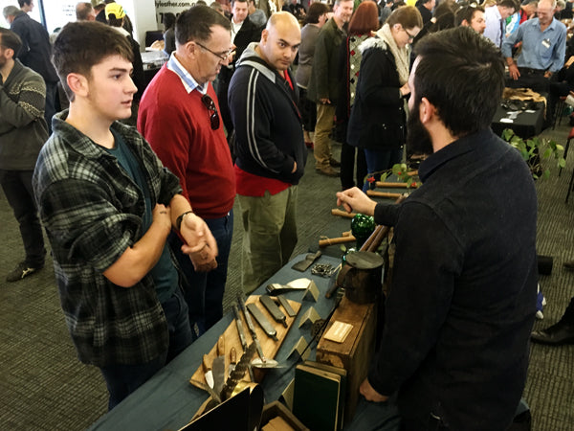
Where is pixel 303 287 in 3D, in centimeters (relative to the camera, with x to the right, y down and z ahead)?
(6, 26, 172)

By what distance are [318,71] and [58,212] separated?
3.63 meters

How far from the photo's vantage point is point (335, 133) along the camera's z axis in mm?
4629

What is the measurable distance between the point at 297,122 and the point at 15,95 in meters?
1.72

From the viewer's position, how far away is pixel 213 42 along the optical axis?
6.09 ft

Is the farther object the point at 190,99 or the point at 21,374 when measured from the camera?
the point at 21,374

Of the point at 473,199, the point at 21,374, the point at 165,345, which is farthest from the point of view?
the point at 21,374

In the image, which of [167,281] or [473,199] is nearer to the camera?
[473,199]

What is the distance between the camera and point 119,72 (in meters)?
1.23

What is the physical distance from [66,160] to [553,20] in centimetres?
595

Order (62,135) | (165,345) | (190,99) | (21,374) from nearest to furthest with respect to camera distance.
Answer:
(62,135) < (165,345) < (190,99) < (21,374)

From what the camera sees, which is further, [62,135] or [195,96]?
[195,96]

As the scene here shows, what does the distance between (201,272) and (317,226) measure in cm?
188

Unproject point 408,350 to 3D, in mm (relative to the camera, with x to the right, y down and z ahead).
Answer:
(268, 296, 1044)

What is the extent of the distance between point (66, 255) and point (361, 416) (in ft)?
2.80

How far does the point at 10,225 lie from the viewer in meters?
3.85

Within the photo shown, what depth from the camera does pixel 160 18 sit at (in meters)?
8.56

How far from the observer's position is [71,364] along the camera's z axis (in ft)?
7.81

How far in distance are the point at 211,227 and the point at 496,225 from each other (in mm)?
1380

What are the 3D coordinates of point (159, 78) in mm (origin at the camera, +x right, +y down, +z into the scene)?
(-497, -535, 1848)

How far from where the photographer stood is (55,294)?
2.95 meters

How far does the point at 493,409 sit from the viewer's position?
1.07 meters

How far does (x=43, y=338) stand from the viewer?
2574 millimetres
